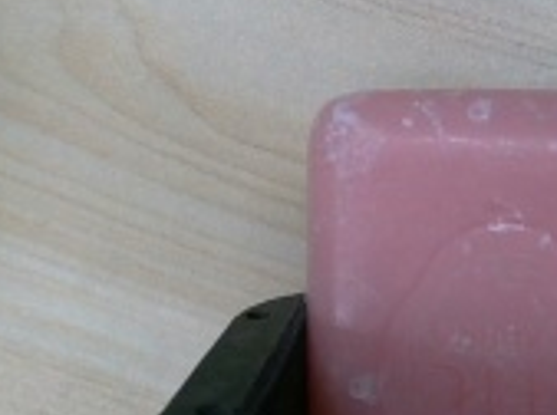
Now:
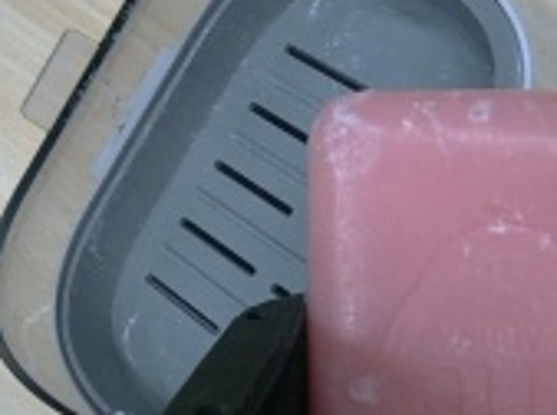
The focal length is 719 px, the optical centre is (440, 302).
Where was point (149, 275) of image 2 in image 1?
out of view
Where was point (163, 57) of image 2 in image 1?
out of view
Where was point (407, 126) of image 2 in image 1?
moved
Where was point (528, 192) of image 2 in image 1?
moved
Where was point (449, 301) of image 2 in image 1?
moved
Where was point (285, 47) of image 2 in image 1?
out of view
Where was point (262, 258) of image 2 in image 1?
out of view
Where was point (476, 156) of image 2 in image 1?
moved
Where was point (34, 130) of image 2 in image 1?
out of view
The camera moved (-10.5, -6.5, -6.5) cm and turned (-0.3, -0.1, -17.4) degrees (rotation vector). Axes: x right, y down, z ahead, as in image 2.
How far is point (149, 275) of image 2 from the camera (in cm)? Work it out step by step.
Match in image 1: out of view, so can't triangulate
Depth by eye ≈ 17.6 cm
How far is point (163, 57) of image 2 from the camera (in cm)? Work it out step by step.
Match in image 1: out of view, so can't triangulate
Depth by eye ≈ 16.6 cm
